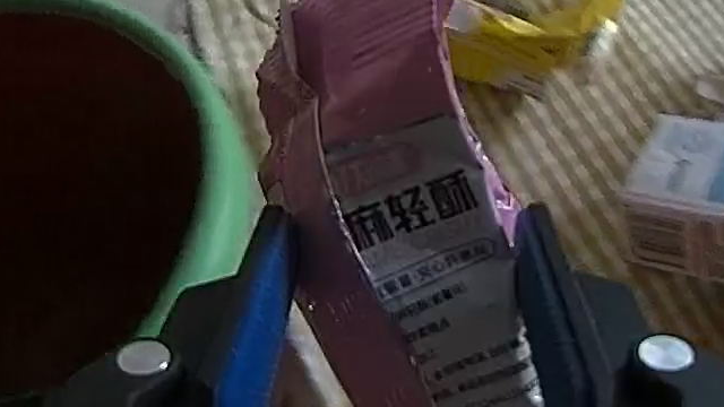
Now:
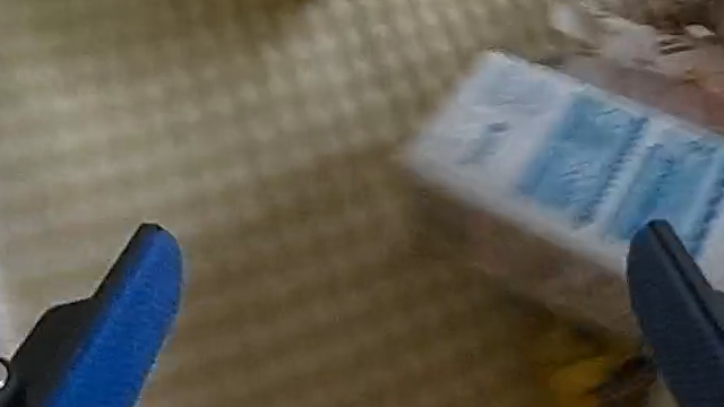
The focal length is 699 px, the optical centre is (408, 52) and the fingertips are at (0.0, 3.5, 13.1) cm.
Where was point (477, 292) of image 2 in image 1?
[685, 295]
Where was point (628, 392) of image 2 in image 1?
out of view
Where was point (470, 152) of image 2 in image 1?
[667, 182]
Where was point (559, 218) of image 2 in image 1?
out of view
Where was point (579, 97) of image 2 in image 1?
out of view
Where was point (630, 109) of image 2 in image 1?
out of view
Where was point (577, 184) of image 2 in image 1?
out of view
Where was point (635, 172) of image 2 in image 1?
out of view
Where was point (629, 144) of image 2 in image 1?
out of view
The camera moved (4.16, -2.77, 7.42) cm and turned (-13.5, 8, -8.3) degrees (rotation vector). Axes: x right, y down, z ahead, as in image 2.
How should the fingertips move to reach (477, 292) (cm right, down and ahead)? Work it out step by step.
In image 1: (685, 295)
Lens distortion: too large to triangulate
Depth by eye ≈ 21.0 cm
Right of the camera ≈ 2.2 cm
Down from the camera ≈ 7.6 cm
From the fingertips = (right, down, depth) − fingertips = (2.2, 7.6, 21.0) − (0.0, 3.5, 13.1) = (2.2, 4.1, 7.9) cm
Would closing now pinch that exact spot? no
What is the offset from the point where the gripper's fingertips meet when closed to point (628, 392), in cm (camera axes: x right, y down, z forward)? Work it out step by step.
In image 1: out of view, so can't triangulate
Depth by eye ≈ 17.2 cm
Right of the camera ≈ 6.2 cm
Down from the camera ≈ 9.6 cm
From the fingertips = (right, down, depth) − fingertips = (6.2, 9.6, 17.2) − (0.0, 3.5, 13.1) = (6.2, 6.1, 4.1) cm
Would closing now pinch that exact spot? no
